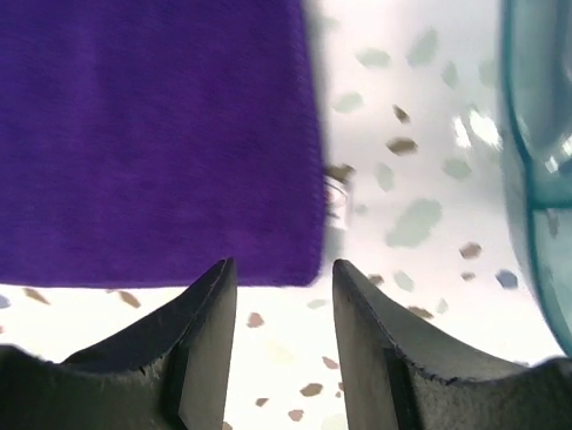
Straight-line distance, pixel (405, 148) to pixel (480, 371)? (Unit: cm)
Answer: 12.6 centimetres
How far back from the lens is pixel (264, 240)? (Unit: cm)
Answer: 20.5 centimetres
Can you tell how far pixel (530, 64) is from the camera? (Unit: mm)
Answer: 91 millimetres
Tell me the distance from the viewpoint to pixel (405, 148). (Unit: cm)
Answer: 17.9 centimetres
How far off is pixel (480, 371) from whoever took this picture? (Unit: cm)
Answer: 6.5 centimetres
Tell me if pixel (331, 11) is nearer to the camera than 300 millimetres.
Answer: yep
